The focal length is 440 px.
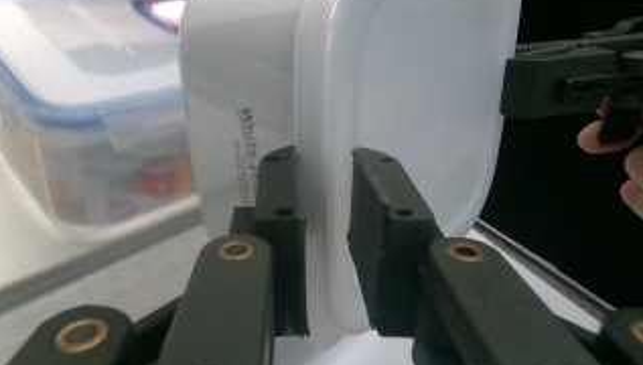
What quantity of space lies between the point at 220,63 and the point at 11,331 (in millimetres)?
164

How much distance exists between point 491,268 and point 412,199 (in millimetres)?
21

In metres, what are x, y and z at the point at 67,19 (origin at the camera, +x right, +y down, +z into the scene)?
(-0.116, -0.075, 0.196)

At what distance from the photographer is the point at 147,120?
0.541 ft

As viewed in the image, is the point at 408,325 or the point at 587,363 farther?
the point at 408,325

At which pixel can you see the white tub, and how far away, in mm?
[392,104], 153 mm

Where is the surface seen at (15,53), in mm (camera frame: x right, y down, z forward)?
(-118, -50, 163)

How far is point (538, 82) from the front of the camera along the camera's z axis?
17.9 centimetres

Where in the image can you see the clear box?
(59, 104)

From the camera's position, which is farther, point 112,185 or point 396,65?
point 112,185

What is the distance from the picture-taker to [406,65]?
0.493ft

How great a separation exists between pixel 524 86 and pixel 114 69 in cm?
16.4

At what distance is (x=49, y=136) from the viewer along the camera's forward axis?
14.7cm

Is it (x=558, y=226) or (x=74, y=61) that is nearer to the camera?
(x=74, y=61)

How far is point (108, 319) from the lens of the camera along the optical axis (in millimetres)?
61

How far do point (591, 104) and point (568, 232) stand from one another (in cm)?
82.8

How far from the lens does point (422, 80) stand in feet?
0.54

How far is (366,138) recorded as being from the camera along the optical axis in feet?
0.47

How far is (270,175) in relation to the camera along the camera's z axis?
0.327ft
